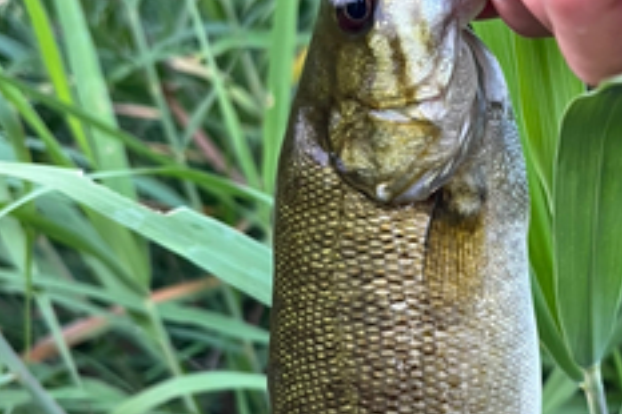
Find the distance between the broad grass blade seen at x=599, y=209 and the camera.
21.0 centimeters
